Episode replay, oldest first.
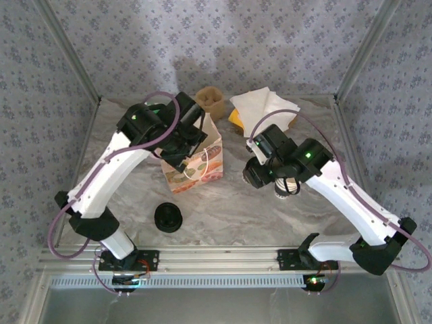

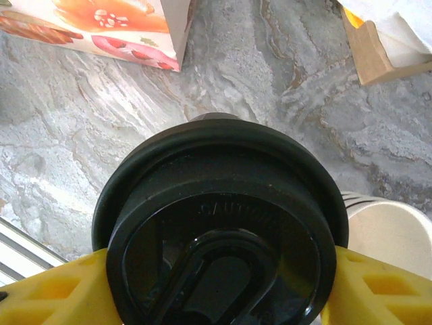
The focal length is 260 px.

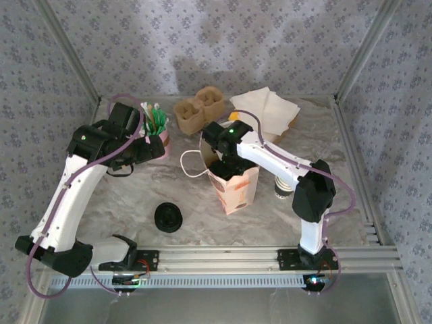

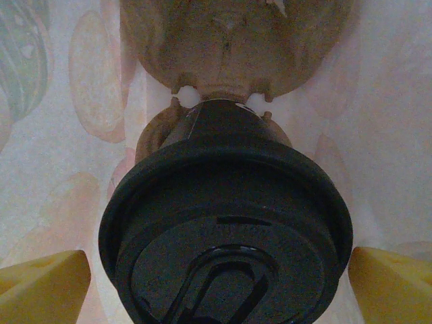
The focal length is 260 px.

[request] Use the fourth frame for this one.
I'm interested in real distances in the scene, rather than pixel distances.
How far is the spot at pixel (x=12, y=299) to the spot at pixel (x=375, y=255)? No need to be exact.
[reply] That's roughly 100 mm.
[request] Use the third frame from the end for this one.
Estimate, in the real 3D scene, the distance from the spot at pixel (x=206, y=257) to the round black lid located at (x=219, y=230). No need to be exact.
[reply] About 9 mm.
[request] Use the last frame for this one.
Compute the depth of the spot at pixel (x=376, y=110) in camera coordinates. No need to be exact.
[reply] Depth: 187 mm.
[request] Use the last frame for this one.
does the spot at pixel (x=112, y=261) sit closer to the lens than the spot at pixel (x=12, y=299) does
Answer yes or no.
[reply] No
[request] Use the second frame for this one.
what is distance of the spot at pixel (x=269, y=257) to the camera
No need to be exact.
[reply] About 74 mm.
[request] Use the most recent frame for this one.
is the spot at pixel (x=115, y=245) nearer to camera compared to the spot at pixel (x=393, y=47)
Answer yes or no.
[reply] Yes
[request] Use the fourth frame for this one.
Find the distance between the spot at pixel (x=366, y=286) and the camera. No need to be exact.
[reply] 84 mm or so.
